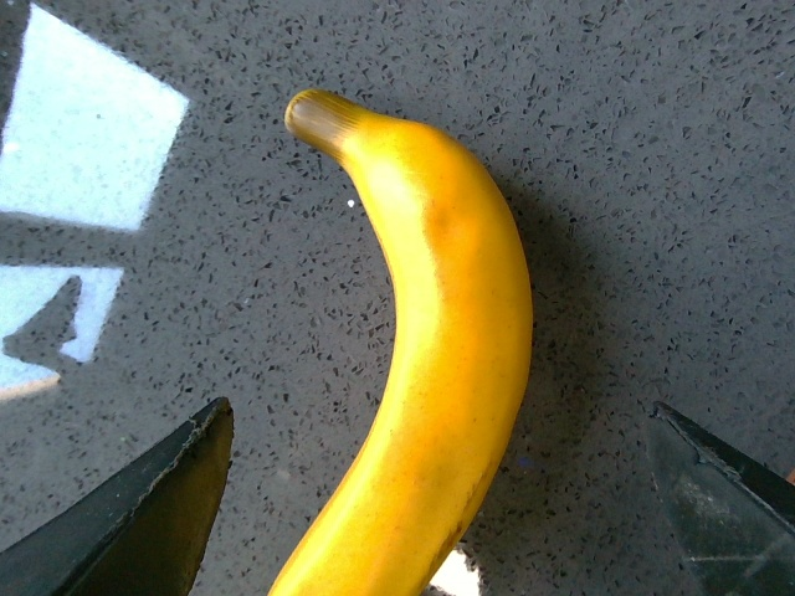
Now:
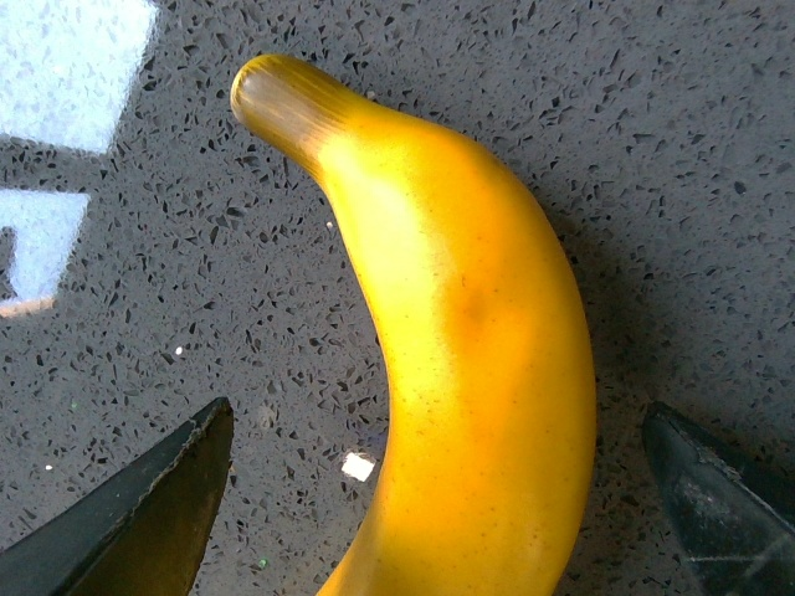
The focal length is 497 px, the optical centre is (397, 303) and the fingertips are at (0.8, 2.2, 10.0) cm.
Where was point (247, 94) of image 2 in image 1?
[296, 113]
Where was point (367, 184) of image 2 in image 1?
[373, 158]
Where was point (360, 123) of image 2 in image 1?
[367, 123]
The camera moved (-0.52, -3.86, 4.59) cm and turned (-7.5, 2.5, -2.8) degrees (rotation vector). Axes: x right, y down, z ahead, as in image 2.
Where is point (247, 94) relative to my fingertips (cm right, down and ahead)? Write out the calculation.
In image 1: (296, 113)
Lens distortion: small
Corrected for the turn = (296, 113) rotated by (7.5, -2.5, 2.8) degrees = (278, 26)
Shift in y = 26 - 94 = -68 px
Pixels from centre = 26 - 303 = -277 px
Depth = (focal length * move down - pixels from centre * move ahead) / shift = (497 * (-3.86) - (-277) * 4.59) / (-68) = (-1918.42 - (-1271.43)) / (-68) = -646.99 / (-68) = 9.5 cm
Right of the camera = (x - centre x) * depth / focal length = (247 - 397) * 9.5 / 497 = -2.9 cm
Down from the camera = (y - centre y) * depth / focal length = (94 - 303) * 9.5 / 497 = -4.0 cm
Offset = (right, down, depth) - fingertips = (-2.9, -4.0, 9.5) - (0.8, 2.2, 10.0) = (-3.7, -6.2, -0.5) cm
Would the fingertips close on that exact spot? no
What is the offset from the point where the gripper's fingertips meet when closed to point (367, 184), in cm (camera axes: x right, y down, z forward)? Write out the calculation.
In image 1: (373, 158)
Lens distortion: small
Corrected for the turn = (373, 158) rotated by (7.5, -2.5, 2.8) degrees = (359, 82)
Shift in y = 82 - 184 = -102 px
Pixels from centre = 82 - 303 = -221 px
Depth = (focal length * move down - pixels from centre * move ahead) / shift = (497 * (-3.86) - (-221) * 4.59) / (-102) = (-1918.42 - (-1014.39)) / (-102) = -904.03 / (-102) = 8.9 cm
Right of the camera = (x - centre x) * depth / focal length = (367 - 397) * 8.9 / 497 = -0.5 cm
Down from the camera = (y - centre y) * depth / focal length = (184 - 303) * 8.9 / 497 = -2.1 cm
Offset = (right, down, depth) - fingertips = (-0.5, -2.1, 8.9) - (0.8, 2.2, 10.0) = (-1.3, -4.3, -1.1) cm
Would the fingertips close on that exact spot? no
